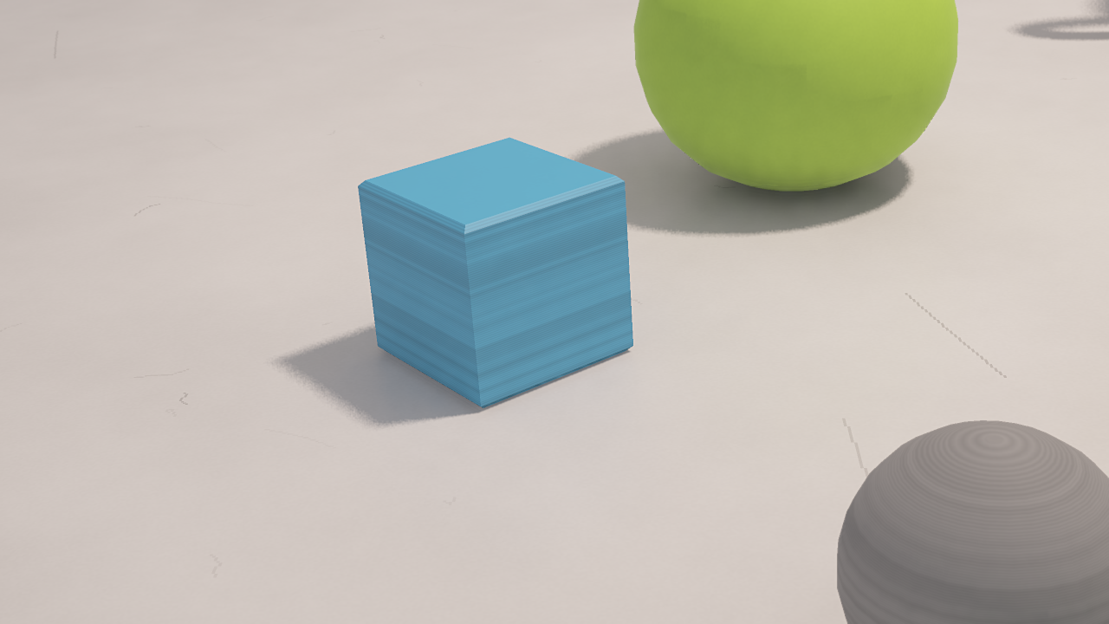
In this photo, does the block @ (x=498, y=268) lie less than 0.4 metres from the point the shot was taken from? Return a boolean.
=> True
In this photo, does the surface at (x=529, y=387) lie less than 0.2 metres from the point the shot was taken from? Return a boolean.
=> False
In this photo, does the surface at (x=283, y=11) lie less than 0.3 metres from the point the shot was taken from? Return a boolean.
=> False
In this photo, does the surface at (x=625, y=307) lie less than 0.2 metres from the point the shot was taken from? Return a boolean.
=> False
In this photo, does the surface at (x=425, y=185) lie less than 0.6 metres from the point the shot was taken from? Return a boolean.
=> True
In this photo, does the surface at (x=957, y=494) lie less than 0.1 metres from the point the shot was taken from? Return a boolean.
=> False
